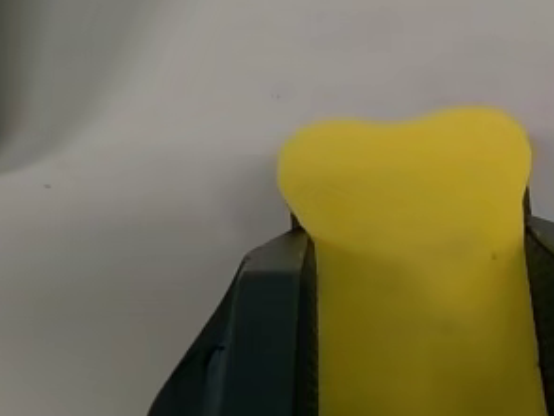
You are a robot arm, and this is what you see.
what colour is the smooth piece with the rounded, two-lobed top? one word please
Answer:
yellow
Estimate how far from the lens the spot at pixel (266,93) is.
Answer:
0.116 meters
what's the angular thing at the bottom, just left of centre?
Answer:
part of the gripper
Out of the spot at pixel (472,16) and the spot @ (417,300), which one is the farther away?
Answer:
The spot at pixel (472,16)
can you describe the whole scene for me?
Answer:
a smooth yellow piece with a wide, two-lobed top sits between dark gripper parts at the bottom right. behind it is a plain, pale greyish surface with a few tiny specks. there's a blurry darker patch in the top left corner.
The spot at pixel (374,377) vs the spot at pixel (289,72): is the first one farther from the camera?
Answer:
Nope
